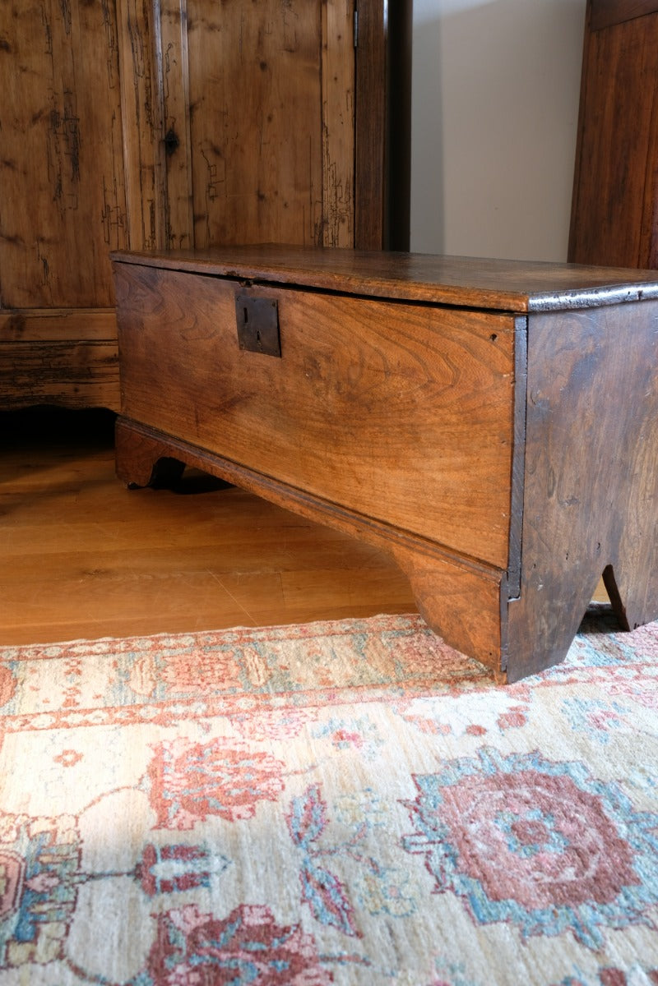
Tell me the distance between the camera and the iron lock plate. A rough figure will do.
Along the camera's viewing axis, the iron lock plate is 2.6 metres out.
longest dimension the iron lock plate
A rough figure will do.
The estimated length of the iron lock plate is 0.1 metres.
